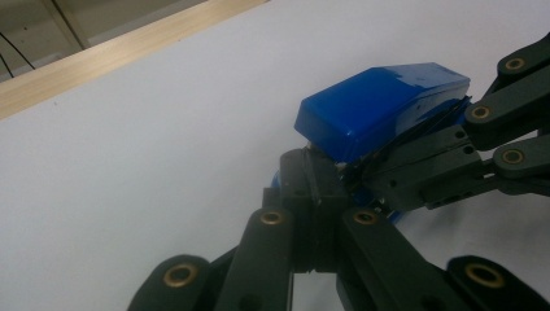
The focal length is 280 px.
What distance separates the point at (160, 39) from the camera? -> about 303 millimetres
I'd like the distance from the camera to the stapler at (382, 108). -> about 93 millimetres
Please verify whether the lens is less than 40 millimetres from the point at (384, 105). -> no
How far is the point at (526, 44) from where the picture was taken? -> about 225 millimetres
Can you measure the stapler at (382, 108) to the point at (384, 105)? -> about 2 millimetres
